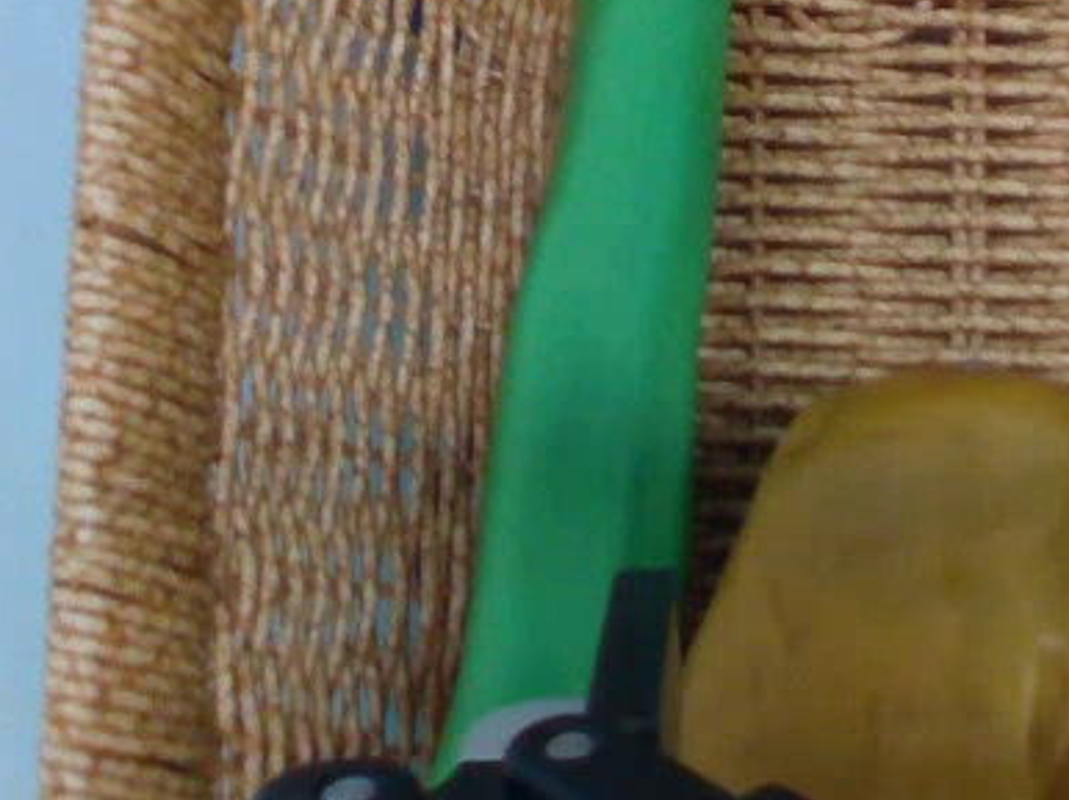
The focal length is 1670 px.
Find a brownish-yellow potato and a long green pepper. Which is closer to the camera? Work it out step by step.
Brownish-yellow potato: pixel (948, 615), depth ≈ 19.9 cm
Long green pepper: pixel (607, 286), depth ≈ 23.1 cm
Comparison: 19.9 < 23.1
Answer: brownish-yellow potato
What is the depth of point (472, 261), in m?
0.256
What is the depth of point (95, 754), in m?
0.206
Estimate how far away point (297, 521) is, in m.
0.233
